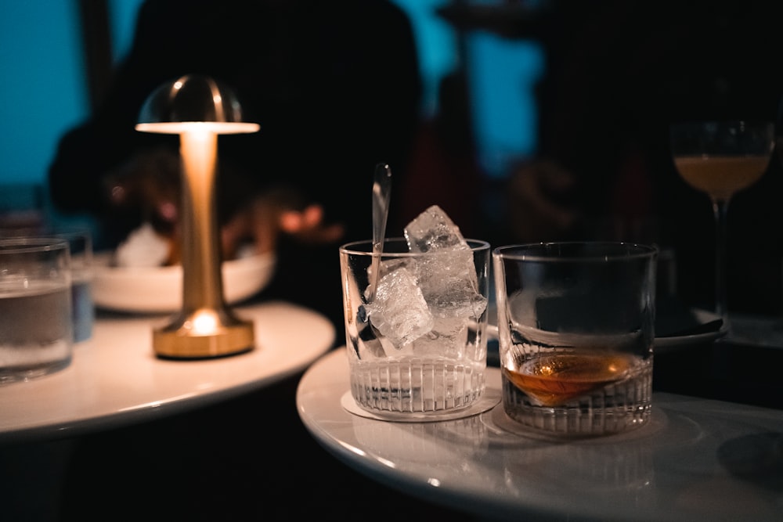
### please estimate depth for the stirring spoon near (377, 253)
approx. 65.3 centimeters

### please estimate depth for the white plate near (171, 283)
approx. 91.9 centimeters

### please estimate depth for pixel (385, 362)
approx. 66.6 centimeters

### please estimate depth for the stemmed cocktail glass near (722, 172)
approx. 83.0 centimeters

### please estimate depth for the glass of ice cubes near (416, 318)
approx. 65.3 centimeters

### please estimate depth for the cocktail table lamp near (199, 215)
approx. 81.7 centimeters

